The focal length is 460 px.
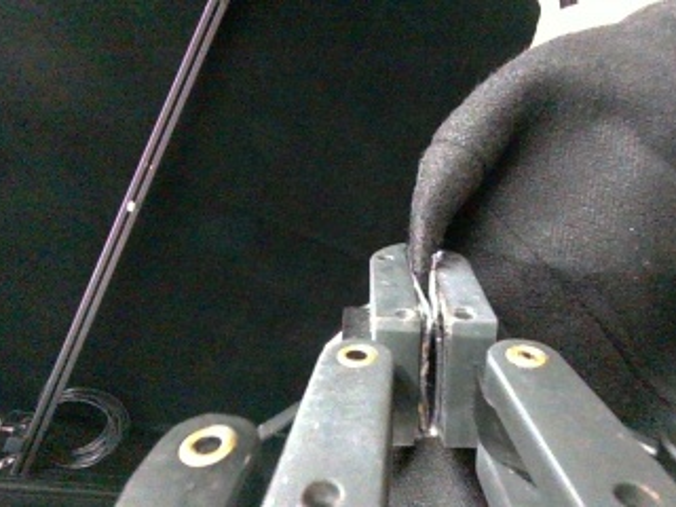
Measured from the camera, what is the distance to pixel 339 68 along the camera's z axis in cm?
115.3

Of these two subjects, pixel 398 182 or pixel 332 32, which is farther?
pixel 398 182

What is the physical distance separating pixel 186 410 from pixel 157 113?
0.838 metres

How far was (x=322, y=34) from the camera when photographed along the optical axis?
1116 millimetres

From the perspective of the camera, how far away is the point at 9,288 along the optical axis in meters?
1.117

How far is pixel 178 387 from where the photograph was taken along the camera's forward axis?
4.416 feet

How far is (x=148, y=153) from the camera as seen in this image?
1.071 metres

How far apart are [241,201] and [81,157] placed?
361 millimetres

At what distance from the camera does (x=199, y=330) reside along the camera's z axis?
1.298 m

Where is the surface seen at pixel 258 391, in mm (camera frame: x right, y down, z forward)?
(-236, 419, 1414)

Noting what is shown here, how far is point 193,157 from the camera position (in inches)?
44.74

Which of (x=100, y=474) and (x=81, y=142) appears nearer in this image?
(x=81, y=142)

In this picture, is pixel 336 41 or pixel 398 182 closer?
pixel 336 41

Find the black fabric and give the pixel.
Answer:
[626,191]

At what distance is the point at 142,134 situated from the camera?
1.072 metres

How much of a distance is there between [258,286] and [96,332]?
1.385 ft

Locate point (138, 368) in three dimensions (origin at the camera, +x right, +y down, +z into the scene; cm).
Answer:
(-54.0, 31.4, 129.4)

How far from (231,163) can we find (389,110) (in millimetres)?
436
